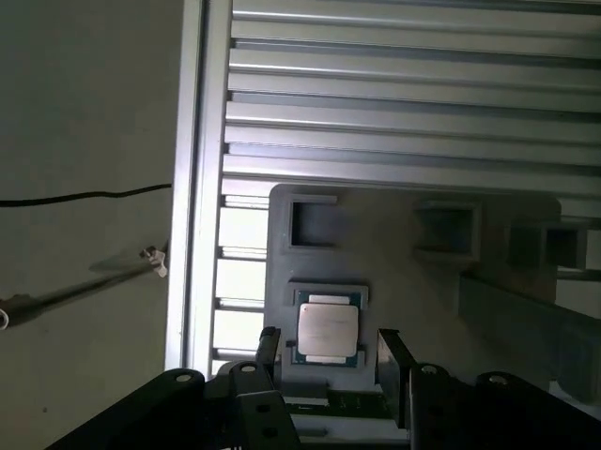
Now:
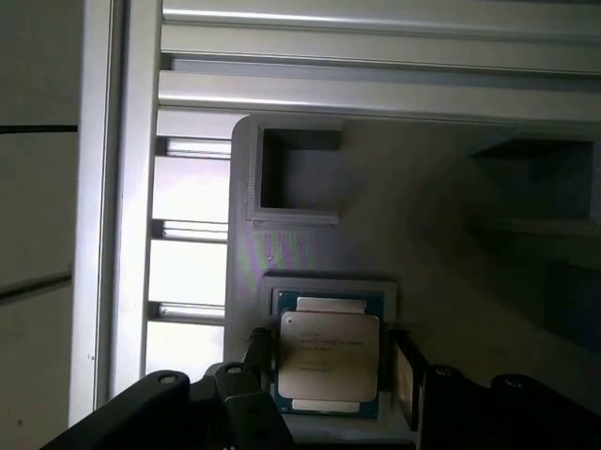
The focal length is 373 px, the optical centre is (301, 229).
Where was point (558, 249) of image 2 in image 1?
[467, 265]
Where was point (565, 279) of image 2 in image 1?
[467, 284]
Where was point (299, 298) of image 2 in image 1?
[310, 295]
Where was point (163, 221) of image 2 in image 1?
[223, 247]
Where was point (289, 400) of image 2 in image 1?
[304, 356]
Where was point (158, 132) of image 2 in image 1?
[222, 192]
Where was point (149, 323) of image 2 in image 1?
[216, 311]
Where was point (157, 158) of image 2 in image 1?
[221, 208]
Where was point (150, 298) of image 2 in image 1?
[217, 295]
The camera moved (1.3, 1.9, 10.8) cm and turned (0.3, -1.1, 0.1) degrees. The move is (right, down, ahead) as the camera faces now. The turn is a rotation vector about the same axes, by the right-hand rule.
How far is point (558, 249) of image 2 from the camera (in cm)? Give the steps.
In image 1: (467, 265)
Lens distortion: small
With the camera's turn undone = (467, 265) rotated by (-0.3, 1.1, -0.1) degrees = (476, 267)
Parallax in x = 476 − 558 = -82 px
Pixels from centre = 476 − 301 = 175 px
Depth = (focal length × move right − pixels from centre × move ahead) / parallax = (373 × 1.3 − 175 × 10.8) / (-82) = (484.9 − 1890) / (-82) = -1405.1 / (-82) = 17.1 cm
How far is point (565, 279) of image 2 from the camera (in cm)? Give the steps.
In image 1: (467, 284)
Lens distortion: small
With the camera's turn undone = (467, 284) rotated by (-0.3, 1.1, -0.1) degrees = (476, 286)
Parallax in x = 476 − 565 = -89 px
Pixels from centre = 476 − 301 = 175 px
Depth = (focal length × move right − pixels from centre × move ahead) / parallax = (373 × 1.3 − 175 × 10.8) / (-89) = (484.9 − 1890) / (-89) = -1405.1 / (-89) = 15.8 cm
